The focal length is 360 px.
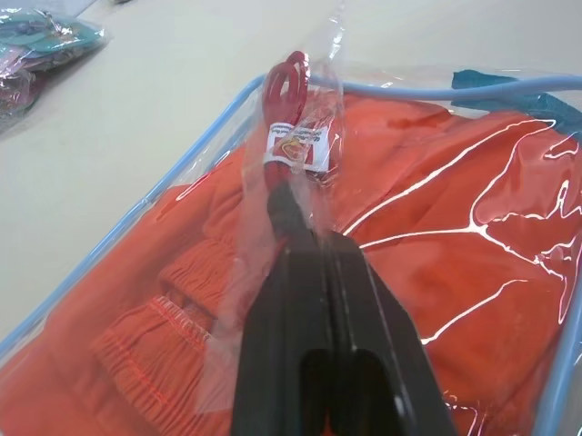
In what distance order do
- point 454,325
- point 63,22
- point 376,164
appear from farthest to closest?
1. point 63,22
2. point 376,164
3. point 454,325

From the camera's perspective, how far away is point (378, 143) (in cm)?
14.4

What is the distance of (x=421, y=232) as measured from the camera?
111 mm

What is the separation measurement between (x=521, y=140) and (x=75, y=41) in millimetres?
451

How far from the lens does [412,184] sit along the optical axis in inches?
4.82

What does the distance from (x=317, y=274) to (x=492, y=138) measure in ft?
0.31

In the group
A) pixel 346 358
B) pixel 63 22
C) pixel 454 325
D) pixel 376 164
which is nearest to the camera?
pixel 346 358

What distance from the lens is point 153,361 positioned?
0.12 metres

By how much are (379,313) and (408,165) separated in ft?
0.26

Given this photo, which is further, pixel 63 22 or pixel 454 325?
pixel 63 22

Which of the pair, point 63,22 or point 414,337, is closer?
point 414,337

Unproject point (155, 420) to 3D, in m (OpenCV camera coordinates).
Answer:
(-0.042, 0.063, 0.110)

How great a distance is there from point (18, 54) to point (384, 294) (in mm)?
463

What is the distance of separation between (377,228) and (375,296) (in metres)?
0.05

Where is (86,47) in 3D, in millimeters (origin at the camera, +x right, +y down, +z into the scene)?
(-238, -200, 411)

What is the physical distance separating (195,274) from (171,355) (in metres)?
0.03

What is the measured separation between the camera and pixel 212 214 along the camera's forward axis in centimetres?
15.5

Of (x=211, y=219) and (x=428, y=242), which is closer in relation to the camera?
(x=428, y=242)

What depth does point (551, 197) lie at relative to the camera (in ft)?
0.35

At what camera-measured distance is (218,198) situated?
6.15 inches

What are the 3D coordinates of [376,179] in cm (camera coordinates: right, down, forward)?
(3.1, -1.4, 12.9)

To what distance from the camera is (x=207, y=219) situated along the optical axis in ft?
0.51

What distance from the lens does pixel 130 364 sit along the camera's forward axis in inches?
4.82
